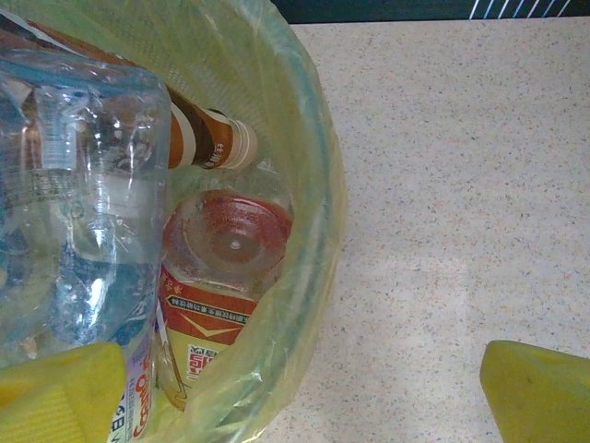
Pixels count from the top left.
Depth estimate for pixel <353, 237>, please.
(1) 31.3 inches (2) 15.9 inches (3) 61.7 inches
2
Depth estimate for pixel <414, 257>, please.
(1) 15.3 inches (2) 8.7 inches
1
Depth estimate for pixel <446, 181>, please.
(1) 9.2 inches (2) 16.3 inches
2
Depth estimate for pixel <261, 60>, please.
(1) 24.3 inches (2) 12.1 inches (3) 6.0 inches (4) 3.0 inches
3
